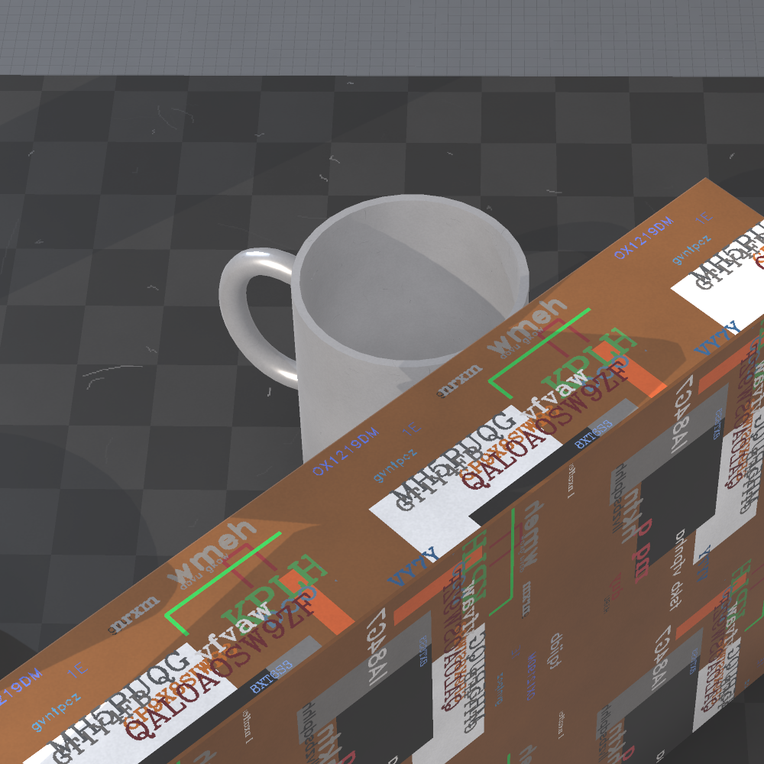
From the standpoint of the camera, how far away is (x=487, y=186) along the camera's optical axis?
112.2 cm

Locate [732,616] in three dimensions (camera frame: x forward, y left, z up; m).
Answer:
(0.912, -0.114, -0.076)

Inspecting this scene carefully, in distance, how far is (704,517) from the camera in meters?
0.85

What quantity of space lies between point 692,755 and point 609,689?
0.259 ft

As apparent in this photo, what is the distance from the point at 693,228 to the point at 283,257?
20.0 centimetres

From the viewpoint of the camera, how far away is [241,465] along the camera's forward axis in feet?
3.38

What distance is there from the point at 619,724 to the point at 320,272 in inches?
7.81

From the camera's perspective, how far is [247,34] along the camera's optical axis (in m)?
2.49

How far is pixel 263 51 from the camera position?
247.9cm

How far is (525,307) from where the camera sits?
2.648 ft

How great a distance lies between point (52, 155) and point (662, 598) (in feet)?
1.27

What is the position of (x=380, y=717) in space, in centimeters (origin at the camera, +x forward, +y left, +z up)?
(77.4, 0.1, -9.3)

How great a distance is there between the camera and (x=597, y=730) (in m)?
0.89

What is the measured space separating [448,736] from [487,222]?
22.8 centimetres

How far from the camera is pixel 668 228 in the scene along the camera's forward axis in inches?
32.56

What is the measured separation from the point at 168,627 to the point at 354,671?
0.171 feet

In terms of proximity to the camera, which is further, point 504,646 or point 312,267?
point 312,267

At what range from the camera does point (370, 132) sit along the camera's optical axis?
114.5 centimetres

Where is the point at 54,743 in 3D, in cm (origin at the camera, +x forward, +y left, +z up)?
(71.1, 8.3, -9.2)

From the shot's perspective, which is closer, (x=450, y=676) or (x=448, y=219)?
(x=450, y=676)

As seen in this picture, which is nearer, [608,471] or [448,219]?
[608,471]
